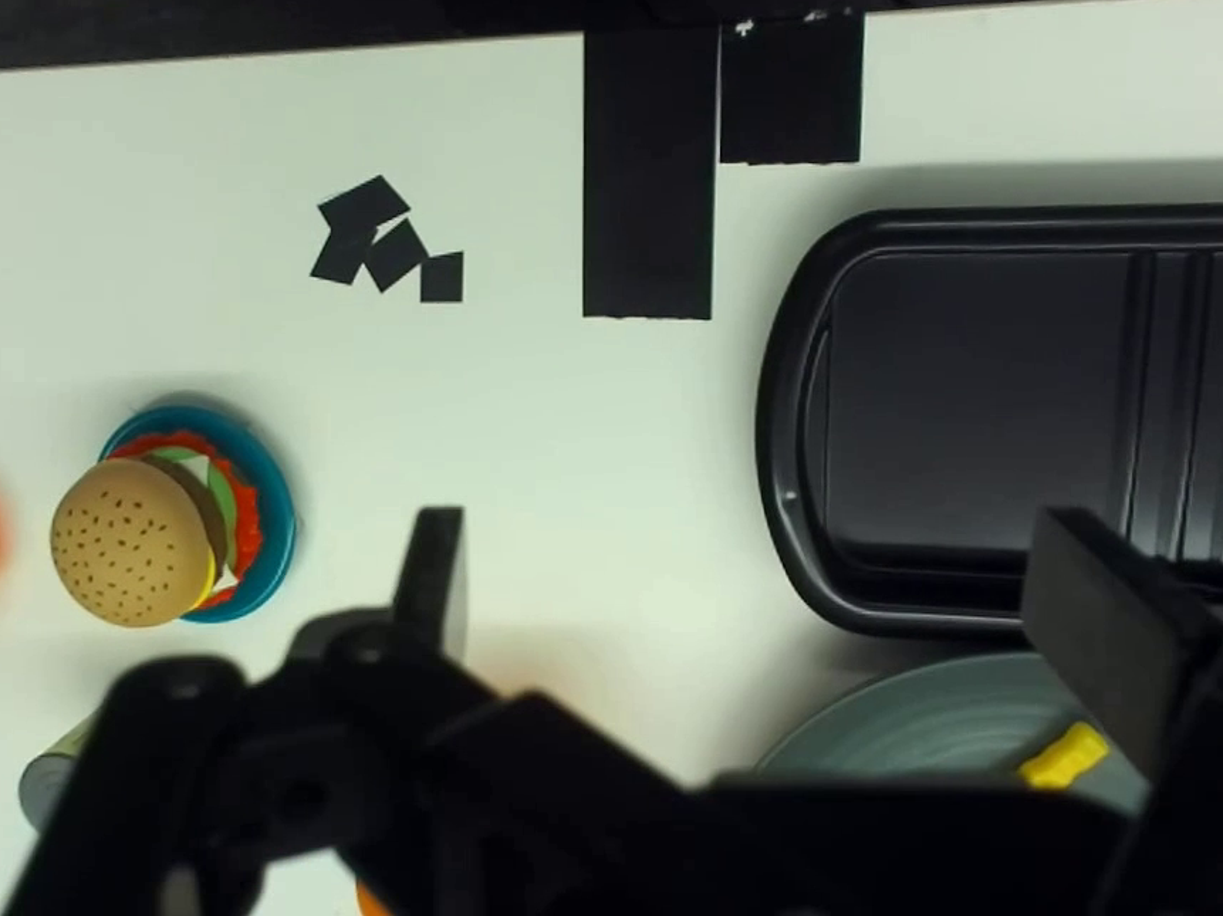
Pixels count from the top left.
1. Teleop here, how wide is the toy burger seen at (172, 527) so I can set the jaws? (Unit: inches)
I'd estimate 3.7 inches.
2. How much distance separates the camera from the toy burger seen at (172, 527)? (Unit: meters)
Close to 0.401 meters.
